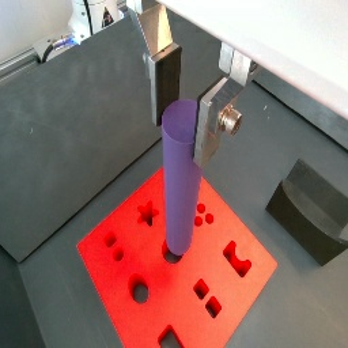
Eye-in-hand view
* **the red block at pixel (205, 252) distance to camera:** 33.9cm.
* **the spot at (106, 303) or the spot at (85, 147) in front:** The spot at (106, 303).
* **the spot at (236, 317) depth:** 29.7cm.
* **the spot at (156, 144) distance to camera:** 50.1cm.
